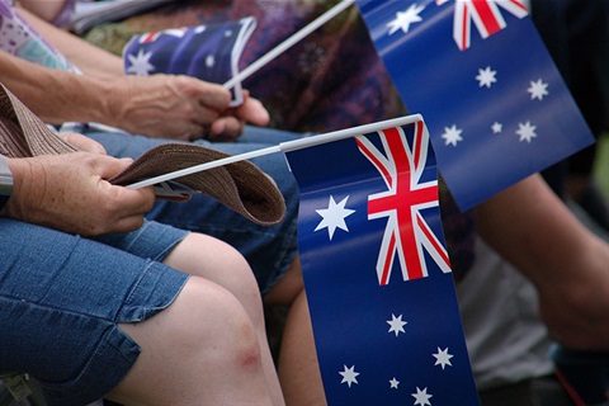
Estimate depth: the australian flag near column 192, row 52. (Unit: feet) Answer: Measured from the camera, the australian flag near column 192, row 52 is 5.8 ft away.
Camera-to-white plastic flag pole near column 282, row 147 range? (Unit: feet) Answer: The white plastic flag pole near column 282, row 147 sits 4.1 ft from the camera.
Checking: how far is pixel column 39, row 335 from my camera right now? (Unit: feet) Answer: The camera sees pixel column 39, row 335 at a depth of 4.0 ft.
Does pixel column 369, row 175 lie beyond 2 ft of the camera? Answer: Yes
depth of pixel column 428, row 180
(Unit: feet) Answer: Judging by eye, pixel column 428, row 180 is 4.2 ft from the camera.
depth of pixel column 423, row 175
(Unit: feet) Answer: Pixel column 423, row 175 sits 4.2 ft from the camera.
